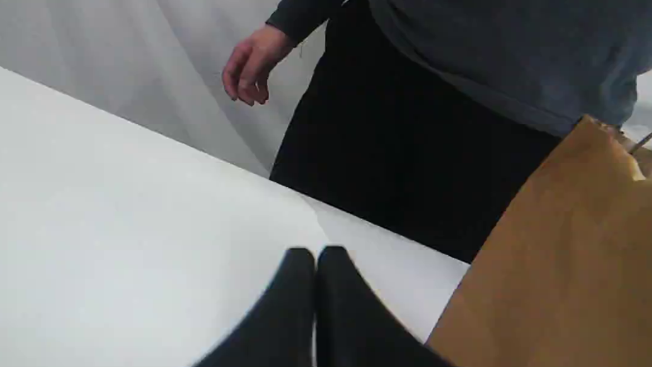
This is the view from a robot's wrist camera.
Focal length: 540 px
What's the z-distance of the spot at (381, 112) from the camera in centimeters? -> ~72.1 cm
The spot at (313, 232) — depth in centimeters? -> ~65.5 cm
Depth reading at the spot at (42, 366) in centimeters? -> ~34.3 cm
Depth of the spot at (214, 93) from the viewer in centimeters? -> ~125.6 cm
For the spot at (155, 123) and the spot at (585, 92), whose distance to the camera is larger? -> the spot at (155, 123)
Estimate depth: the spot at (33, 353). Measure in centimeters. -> ~34.8 cm
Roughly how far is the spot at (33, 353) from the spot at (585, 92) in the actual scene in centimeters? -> ~62.6 cm
